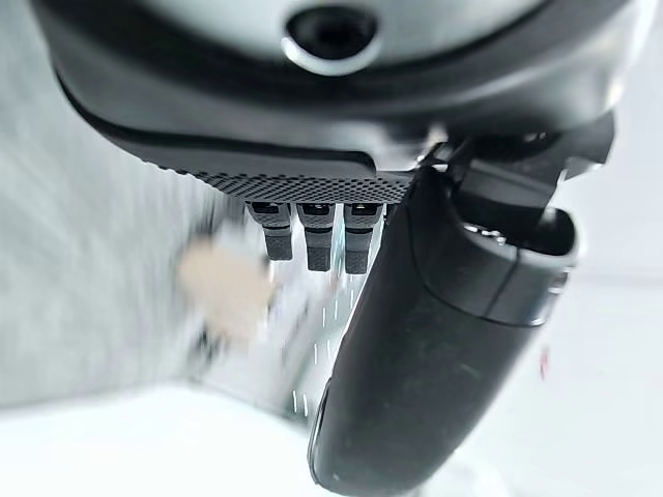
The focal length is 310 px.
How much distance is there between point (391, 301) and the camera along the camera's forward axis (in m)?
0.07

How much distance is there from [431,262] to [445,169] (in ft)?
0.06

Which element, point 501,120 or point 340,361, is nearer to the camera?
point 501,120

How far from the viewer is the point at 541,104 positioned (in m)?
0.05

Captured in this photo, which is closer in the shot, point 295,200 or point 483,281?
point 483,281

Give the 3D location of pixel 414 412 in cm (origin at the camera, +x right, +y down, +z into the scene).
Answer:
(1.6, 3.6, 7.4)

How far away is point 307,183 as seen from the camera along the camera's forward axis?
0.08m

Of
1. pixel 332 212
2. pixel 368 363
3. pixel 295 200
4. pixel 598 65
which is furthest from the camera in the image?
pixel 332 212

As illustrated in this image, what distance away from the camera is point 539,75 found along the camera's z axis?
0.05 metres

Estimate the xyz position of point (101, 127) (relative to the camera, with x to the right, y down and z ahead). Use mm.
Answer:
(-44, -24, 57)

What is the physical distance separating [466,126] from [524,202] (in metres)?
0.02

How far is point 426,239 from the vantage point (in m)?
0.06

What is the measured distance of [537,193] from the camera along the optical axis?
56 millimetres

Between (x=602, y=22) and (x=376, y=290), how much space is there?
0.06m

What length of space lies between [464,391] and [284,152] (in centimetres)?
6.4

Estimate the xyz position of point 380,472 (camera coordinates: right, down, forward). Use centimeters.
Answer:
(1.0, 6.0, 8.8)

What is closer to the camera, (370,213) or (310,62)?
(310,62)

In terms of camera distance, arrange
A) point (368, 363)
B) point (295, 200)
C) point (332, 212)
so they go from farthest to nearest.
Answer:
1. point (332, 212)
2. point (295, 200)
3. point (368, 363)

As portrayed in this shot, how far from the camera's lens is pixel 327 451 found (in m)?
0.09

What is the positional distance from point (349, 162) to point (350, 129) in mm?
10

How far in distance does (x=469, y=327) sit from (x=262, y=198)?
69mm

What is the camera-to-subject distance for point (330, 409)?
90 millimetres

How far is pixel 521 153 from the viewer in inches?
2.18
